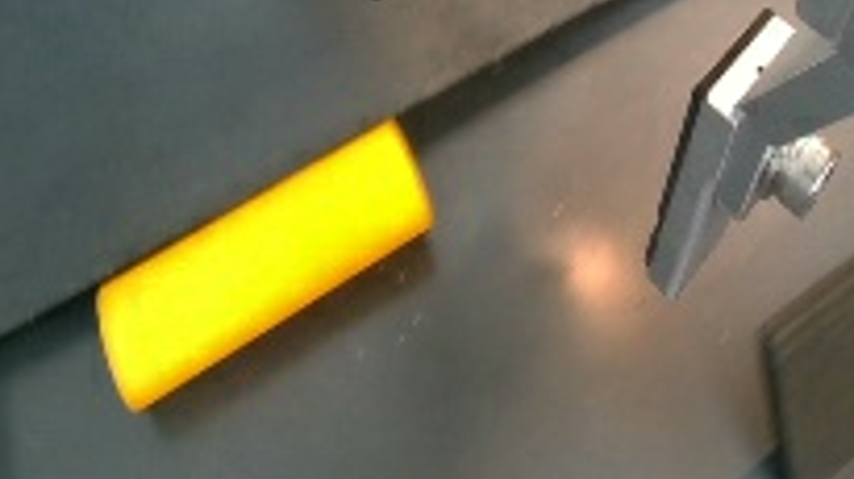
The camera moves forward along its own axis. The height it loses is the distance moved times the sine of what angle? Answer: 57°
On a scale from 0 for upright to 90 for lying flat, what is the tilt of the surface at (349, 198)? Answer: 75°
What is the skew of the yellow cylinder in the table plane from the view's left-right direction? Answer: 27°
